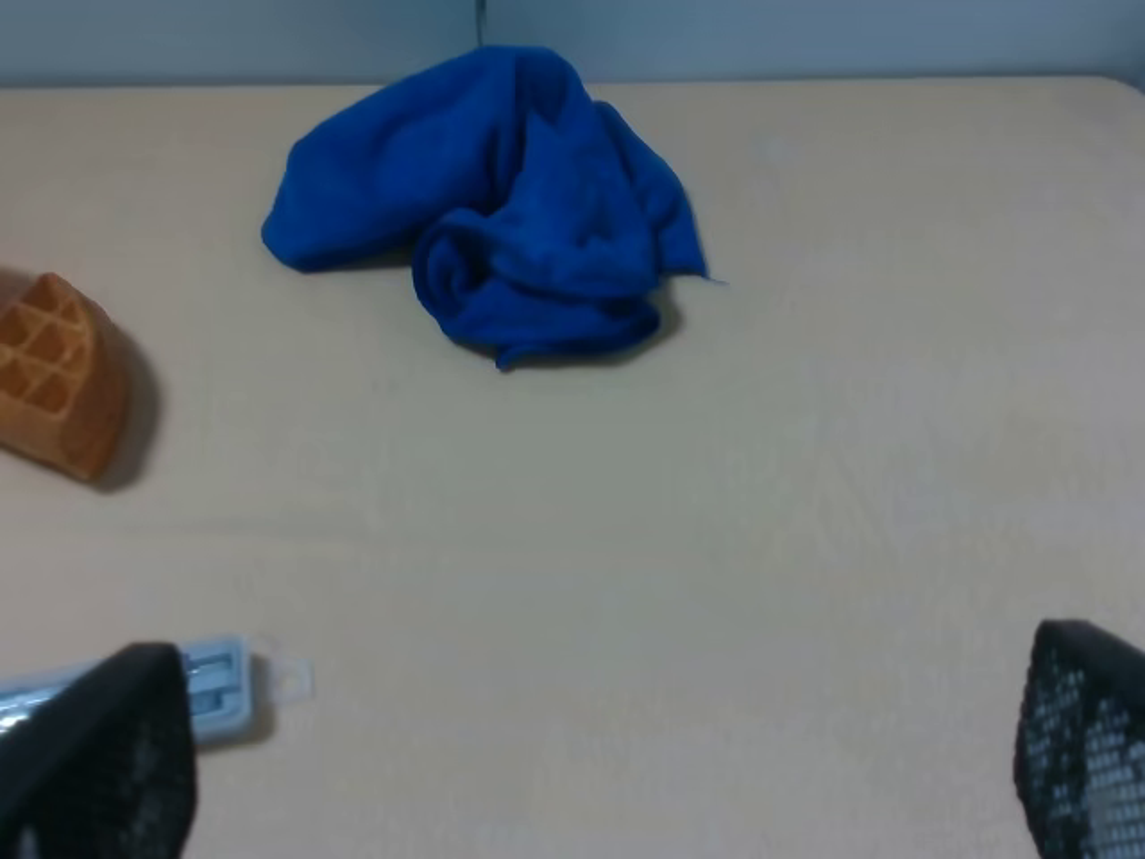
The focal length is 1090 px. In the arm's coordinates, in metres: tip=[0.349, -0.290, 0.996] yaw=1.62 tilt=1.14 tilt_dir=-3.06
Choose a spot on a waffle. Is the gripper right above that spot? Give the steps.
Waffle: pixel (59, 376)
Where the gripper would land: below the image
Error right in the image ≈ -0.222 m
Error up in the image ≈ 0.272 m
Image right, in the arm's axes = (cos(yaw), sin(yaw)) = (cos(1.62), sin(1.62)) = (-0.049, 0.999)
Image up, in the arm's axes = (-sin(yaw), cos(yaw)) = (-0.999, -0.049)
Move = error right × image right + error up × image up = -0.222 × (-0.049, 0.999) + 0.272 × (-0.999, -0.049) = (-0.261, -0.235) m
New position = tip + move = (0.349, -0.290) + (-0.261, -0.235) = (0.088, -0.525) m
Distance to move = √((-0.261)² + (-0.235)²) = 0.351 m
Lined up (within 0.02 m)? 0.351 ≥ 0.02, so no
